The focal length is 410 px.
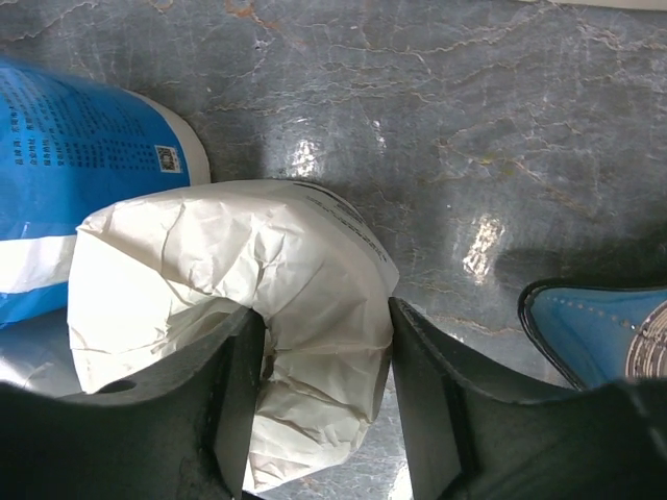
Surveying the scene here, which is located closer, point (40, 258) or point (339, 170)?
point (40, 258)

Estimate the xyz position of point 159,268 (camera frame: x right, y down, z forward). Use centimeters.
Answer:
(-5.3, 0.5, 12.4)

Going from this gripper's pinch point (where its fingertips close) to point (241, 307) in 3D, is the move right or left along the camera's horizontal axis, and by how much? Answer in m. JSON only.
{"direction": "left", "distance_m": 0.027}

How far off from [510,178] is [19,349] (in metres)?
0.235

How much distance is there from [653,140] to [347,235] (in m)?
0.160

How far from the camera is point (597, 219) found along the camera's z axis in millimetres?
199

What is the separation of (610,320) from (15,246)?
0.250 meters

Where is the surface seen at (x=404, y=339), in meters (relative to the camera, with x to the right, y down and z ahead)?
(0.020, 0.025, 0.113)

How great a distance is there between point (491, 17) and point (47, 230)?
209mm

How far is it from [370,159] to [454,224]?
0.184 ft

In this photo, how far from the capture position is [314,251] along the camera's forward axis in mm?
120

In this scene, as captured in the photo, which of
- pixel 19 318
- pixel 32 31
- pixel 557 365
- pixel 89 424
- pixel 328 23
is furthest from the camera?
pixel 32 31

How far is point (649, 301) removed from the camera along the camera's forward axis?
0.189 metres

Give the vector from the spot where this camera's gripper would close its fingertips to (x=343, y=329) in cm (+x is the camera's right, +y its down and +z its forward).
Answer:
(0.5, 0.3, -2.7)

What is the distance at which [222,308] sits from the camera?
0.130 m

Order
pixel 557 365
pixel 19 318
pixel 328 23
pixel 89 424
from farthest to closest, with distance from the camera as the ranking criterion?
1. pixel 328 23
2. pixel 557 365
3. pixel 19 318
4. pixel 89 424

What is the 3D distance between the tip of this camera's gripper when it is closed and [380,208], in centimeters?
8.9

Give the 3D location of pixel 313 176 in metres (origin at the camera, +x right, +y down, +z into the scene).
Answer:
(-0.010, -0.041, 0.226)

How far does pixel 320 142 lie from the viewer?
0.726 feet

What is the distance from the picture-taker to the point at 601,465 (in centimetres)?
3.7

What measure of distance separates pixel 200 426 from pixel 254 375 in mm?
49

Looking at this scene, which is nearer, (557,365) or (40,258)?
(40,258)

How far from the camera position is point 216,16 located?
0.220 metres

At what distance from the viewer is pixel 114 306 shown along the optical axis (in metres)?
0.129

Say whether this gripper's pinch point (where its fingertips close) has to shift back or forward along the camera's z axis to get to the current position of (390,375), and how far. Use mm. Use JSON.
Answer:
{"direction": "forward", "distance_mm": 88}

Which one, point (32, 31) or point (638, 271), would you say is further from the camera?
point (32, 31)

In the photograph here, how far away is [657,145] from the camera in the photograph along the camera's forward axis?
18.7cm
